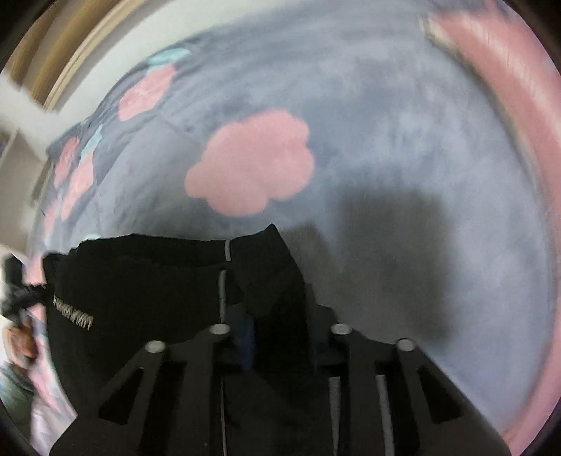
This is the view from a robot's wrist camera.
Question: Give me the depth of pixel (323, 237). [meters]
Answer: 0.172

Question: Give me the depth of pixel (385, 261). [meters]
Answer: 0.152

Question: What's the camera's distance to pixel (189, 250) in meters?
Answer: 0.201

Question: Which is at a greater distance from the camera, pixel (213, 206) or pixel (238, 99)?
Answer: pixel (238, 99)

